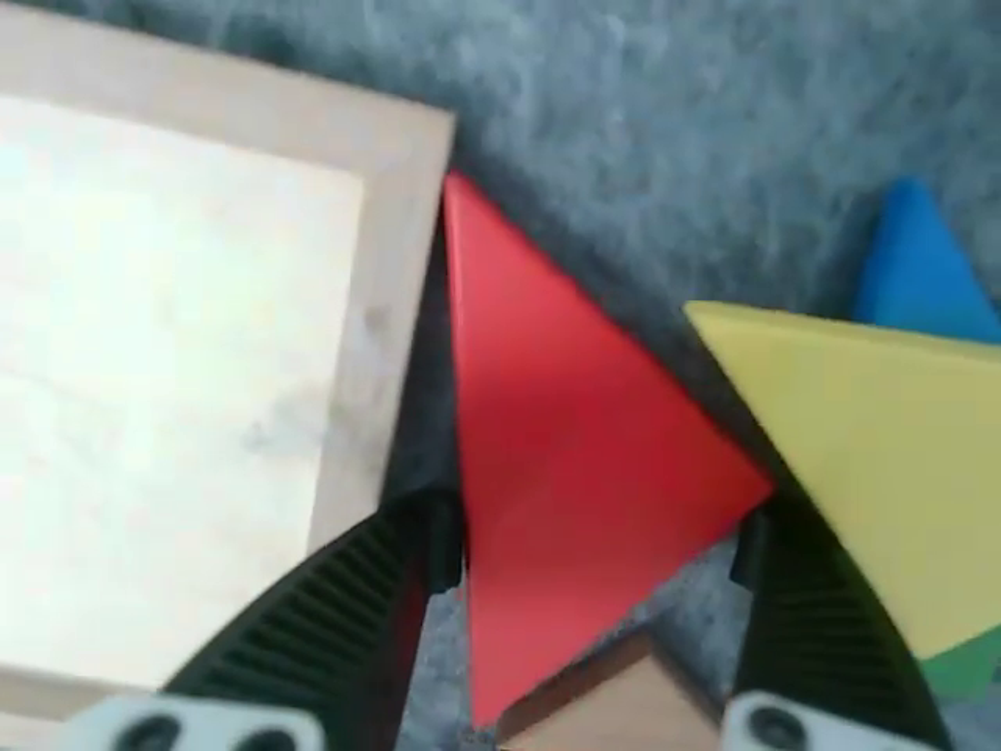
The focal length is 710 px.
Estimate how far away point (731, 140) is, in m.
0.096
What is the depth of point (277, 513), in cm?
11.6
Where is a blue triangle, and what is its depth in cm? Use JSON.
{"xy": [918, 285], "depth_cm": 9.4}
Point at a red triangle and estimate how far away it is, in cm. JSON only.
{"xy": [599, 477], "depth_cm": 10.9}
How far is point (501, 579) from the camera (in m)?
0.117
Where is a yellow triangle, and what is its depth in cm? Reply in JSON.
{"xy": [881, 415], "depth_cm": 8.8}
